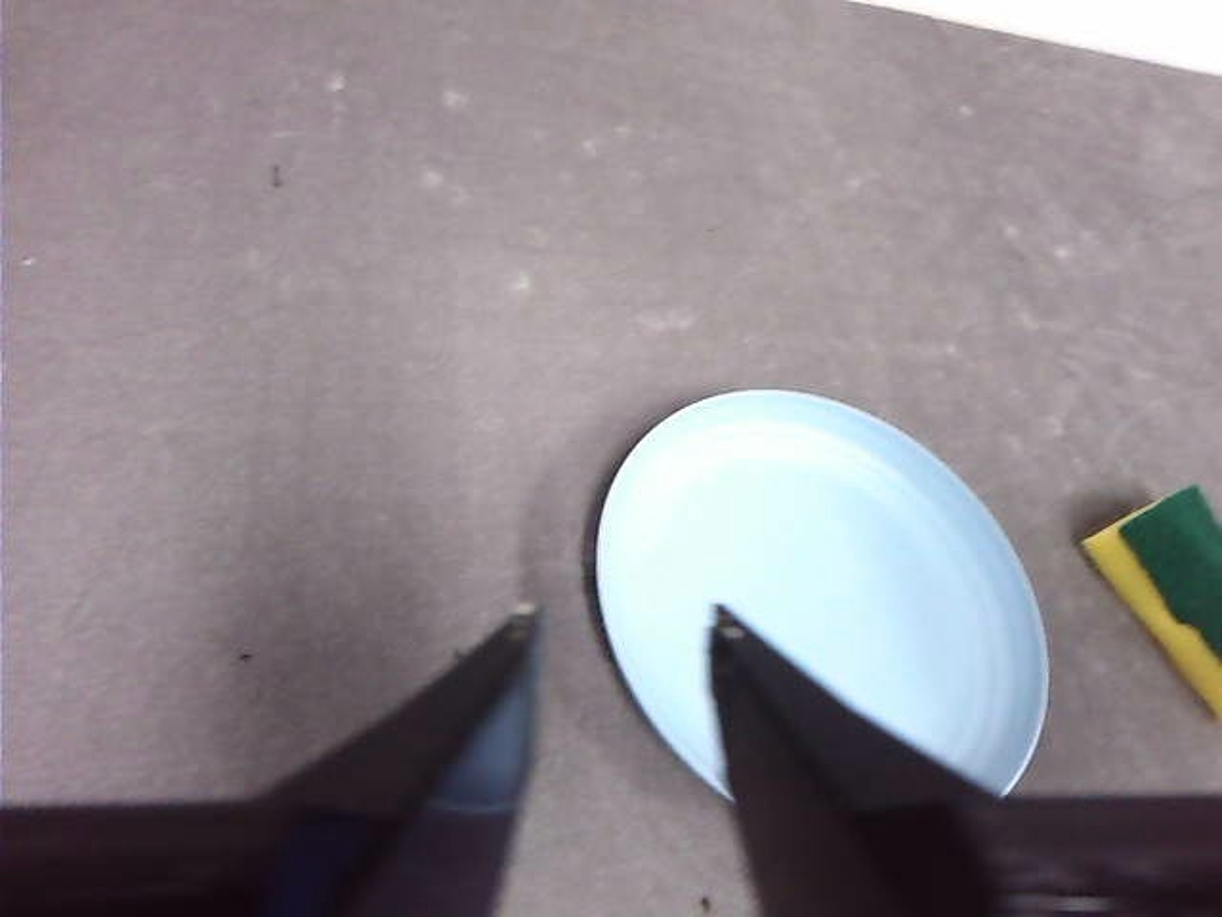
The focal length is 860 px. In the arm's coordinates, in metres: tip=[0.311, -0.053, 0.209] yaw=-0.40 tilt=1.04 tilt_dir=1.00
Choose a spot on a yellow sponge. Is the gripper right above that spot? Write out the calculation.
Yellow sponge: at (1110, 553)
Spot straight below the gripper: (467, 902)
Error right in the picture ≈ 0.303 m
Error up in the picture ≈ 0.171 m
Picture right, in the arm's axes = (cos(yaw), sin(yaw)) = (cos(-0.40), sin(-0.40)) = (0.921, -0.389)
Picture up, in the arm's axes = (-sin(yaw), cos(yaw)) = (0.389, 0.921)
Move = error right × picture right + error up × picture up = 0.303 × (0.921, -0.389) + 0.171 × (0.389, 0.921) = (0.346, 0.040) m
Target = tip + move = (0.311, -0.053) + (0.346, 0.040) = (0.657, -0.013) m
Length of the move = √(0.346² + 0.040²) = 0.348 m
Lined up (within 0.02 m)? 0.348 ≥ 0.02, so no
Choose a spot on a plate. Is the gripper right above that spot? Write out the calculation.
Plate: at (783, 507)
Spot straight below the gripper: (467, 902)
Error right in the picture ≈ 0.127 m
Error up in the picture ≈ 0.168 m
Picture right, in the arm's axes = (cos(yaw), sin(yaw)) = (cos(-0.40), sin(-0.40)) = (0.921, -0.389)
Picture up, in the arm's axes = (-sin(yaw), cos(yaw)) = (0.389, 0.921)
Move = error right × picture right + error up × picture up = 0.127 × (0.921, -0.389) + 0.168 × (0.389, 0.921) = (0.182, 0.105) m
Target = tip + move = (0.311, -0.053) + (0.182, 0.105) = (0.493, 0.052) m
Length of the move = √(0.182² + 0.105²) = 0.210 m
Lined up (within 0.02 m)? 0.210 ≥ 0.02, so no
